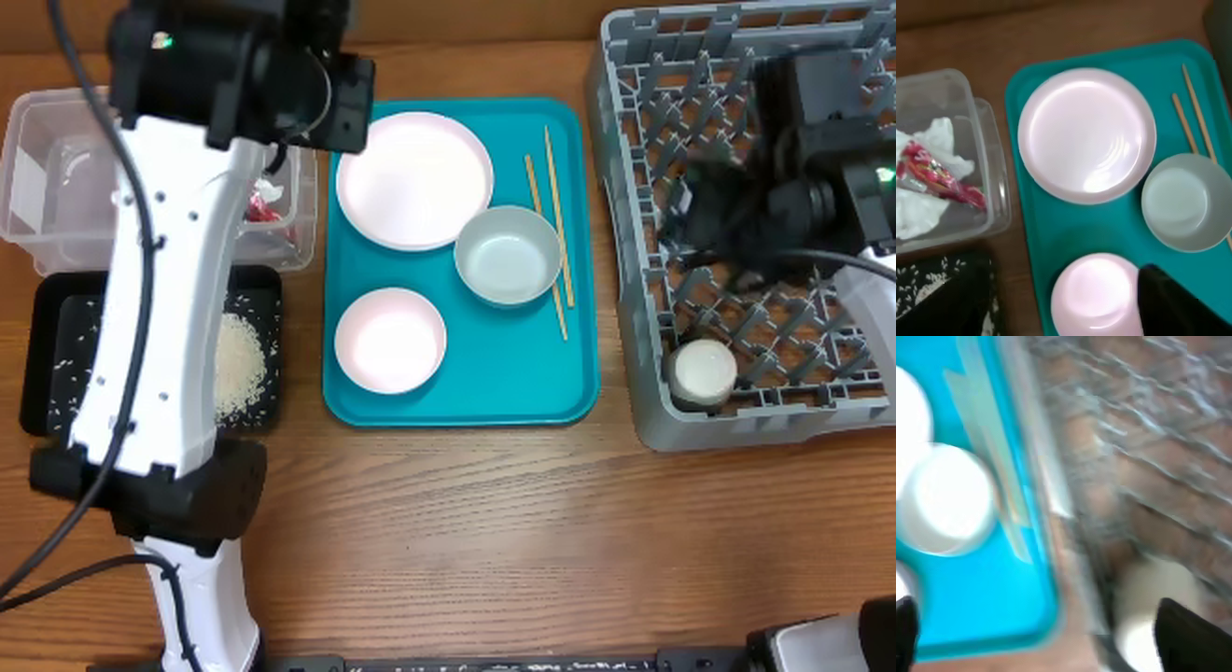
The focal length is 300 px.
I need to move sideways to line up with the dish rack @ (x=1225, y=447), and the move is 17.6 centimeters right.
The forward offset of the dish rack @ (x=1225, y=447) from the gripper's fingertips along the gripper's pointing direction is 20.7 centimeters.
